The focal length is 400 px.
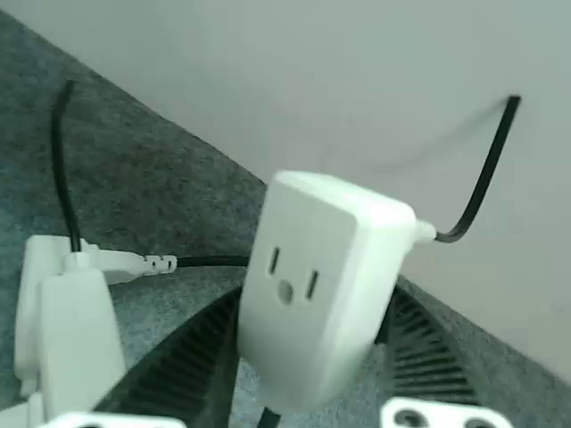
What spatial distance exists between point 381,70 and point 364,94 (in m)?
0.015

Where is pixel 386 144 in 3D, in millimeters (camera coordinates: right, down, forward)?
(52, -40, 227)

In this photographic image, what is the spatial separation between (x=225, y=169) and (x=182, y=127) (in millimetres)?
40

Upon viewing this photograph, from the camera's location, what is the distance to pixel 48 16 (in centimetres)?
23.0

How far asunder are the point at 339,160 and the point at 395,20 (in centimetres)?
8.6

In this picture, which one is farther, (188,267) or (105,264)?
(188,267)

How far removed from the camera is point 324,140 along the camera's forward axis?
237 millimetres

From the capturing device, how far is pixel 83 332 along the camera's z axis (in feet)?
0.402

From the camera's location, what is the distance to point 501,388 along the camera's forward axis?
28.9 centimetres

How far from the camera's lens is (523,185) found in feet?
0.719

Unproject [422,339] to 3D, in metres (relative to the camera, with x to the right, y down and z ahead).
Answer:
(0.030, 0.029, 0.095)

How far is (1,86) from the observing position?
20.6 centimetres

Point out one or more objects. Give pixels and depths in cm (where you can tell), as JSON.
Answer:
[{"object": "white outlet socket", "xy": [325, 285]}, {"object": "black cable", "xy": [59, 161]}, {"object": "pale wall", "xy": [312, 88], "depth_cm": 21.5}, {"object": "black cord", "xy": [481, 178]}, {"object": "grey carpet", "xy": [143, 188], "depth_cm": 21.9}, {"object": "ribbed white sleeve", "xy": [134, 261], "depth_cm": 17.1}]

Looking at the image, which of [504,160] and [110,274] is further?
[504,160]

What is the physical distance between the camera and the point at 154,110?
25.5 cm

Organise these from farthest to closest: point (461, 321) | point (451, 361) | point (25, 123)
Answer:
point (461, 321), point (25, 123), point (451, 361)

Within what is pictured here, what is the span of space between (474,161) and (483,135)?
0.058 ft

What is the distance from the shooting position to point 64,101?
220mm
